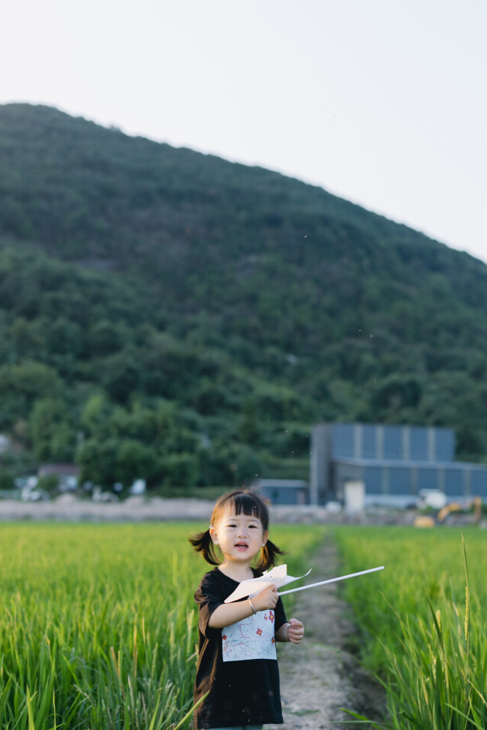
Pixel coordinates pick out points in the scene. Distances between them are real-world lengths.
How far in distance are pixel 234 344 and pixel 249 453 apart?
698 inches

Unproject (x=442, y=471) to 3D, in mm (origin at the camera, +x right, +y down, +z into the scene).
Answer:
(13881, 7457, 51514)

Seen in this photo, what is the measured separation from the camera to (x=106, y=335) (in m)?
75.6

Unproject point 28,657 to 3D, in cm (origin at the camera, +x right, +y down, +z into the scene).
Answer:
(-65, 88, 229)

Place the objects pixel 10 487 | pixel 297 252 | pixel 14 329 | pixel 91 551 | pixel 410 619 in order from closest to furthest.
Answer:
pixel 410 619
pixel 91 551
pixel 10 487
pixel 297 252
pixel 14 329

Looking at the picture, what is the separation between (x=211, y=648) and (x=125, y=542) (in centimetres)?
887

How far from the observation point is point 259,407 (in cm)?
5007

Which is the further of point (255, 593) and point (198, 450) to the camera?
point (198, 450)

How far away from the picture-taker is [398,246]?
6692 centimetres

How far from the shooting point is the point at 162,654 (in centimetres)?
262

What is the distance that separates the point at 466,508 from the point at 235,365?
29.1 meters

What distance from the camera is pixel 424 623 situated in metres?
3.07

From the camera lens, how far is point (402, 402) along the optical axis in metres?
55.2

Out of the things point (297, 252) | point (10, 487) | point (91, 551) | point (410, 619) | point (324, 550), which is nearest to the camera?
point (410, 619)

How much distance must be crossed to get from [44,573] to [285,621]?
3662mm

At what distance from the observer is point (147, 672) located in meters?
2.41

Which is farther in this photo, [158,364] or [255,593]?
[158,364]

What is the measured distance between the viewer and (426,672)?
7.44 feet

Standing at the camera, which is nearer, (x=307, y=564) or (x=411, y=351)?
(x=307, y=564)

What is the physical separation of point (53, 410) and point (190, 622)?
6037cm

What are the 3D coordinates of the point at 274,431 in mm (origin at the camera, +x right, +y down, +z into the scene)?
(1937, 4205, 46916)

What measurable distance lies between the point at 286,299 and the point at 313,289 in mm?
4256

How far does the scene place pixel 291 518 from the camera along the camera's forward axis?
2899cm
